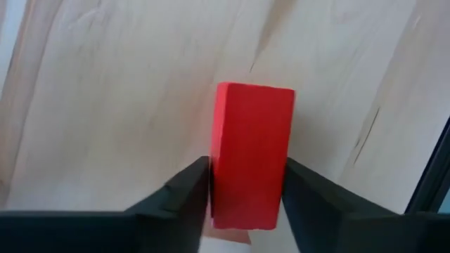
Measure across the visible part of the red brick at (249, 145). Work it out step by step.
Physical size ~ 5.9 cm
Edge pixels: (242, 229), (255, 85)
Size in the image = sqrt((255 - 242)**2 + (229 - 85)**2) = 145 px
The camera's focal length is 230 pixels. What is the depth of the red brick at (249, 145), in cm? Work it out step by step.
Depth = focal length * physical size / size in the image = 230 * 5.9 / 145 = 9.4 cm
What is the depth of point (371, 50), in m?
0.124
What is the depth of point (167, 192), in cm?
6.9
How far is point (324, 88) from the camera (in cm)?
12.4
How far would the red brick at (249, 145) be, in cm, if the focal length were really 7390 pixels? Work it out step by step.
Depth = focal length * physical size / size in the image = 7390 * 5.9 / 145 = 300.7 cm
